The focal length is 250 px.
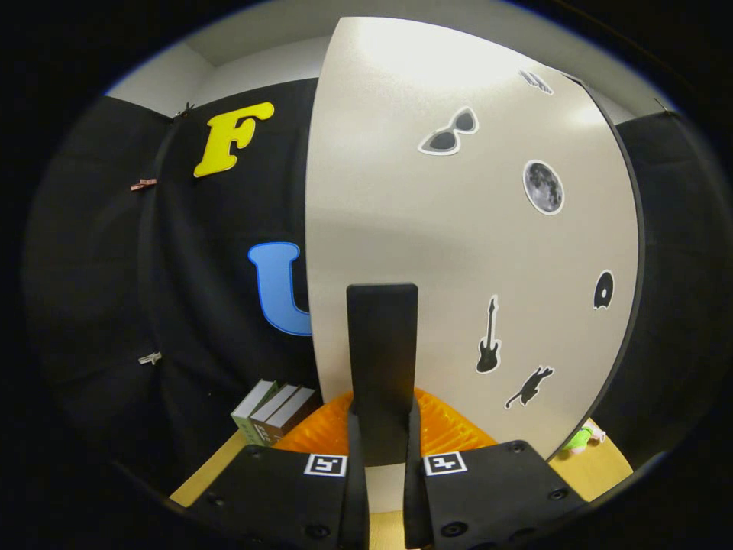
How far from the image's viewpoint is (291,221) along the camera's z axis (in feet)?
2.316

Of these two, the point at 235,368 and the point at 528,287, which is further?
the point at 235,368

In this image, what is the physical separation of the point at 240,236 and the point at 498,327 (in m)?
0.764

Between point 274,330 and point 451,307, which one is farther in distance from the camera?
point 274,330

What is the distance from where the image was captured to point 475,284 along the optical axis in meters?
0.150

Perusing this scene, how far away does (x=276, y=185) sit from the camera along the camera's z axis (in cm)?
70.0

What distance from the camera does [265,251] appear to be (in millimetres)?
708

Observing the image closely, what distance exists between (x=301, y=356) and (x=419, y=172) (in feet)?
2.369

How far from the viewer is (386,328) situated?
110 millimetres

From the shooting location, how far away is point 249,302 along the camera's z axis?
0.718 metres

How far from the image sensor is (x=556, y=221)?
0.149m

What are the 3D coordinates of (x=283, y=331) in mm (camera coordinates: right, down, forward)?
(-255, 193, 717)

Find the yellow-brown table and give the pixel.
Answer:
(211, 473)

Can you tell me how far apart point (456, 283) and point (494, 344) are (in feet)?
0.207

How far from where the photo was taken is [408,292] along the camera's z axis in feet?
0.358

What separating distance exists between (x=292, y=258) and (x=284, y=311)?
0.179m

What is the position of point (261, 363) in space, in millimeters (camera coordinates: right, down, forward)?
(-350, 325, 723)

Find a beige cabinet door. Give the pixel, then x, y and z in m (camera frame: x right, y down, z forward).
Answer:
[426,229], at (0.035, -0.031, 0.143)

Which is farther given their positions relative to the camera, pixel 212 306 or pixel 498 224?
pixel 212 306
